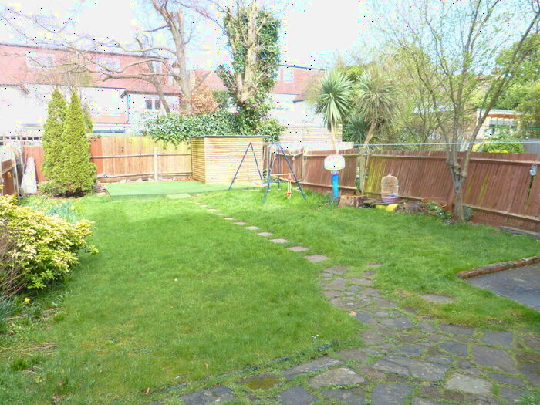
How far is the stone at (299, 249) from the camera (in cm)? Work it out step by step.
Endpoints: (287, 249), (308, 249)
Actual size ≈ 34.1 cm
Size in pixels = 308 - 287 = 21 px
Focal length ≈ 390 px
Distance = focal length * actual size / size in pixels = 390 * 34.1 / 21 = 633.3 cm
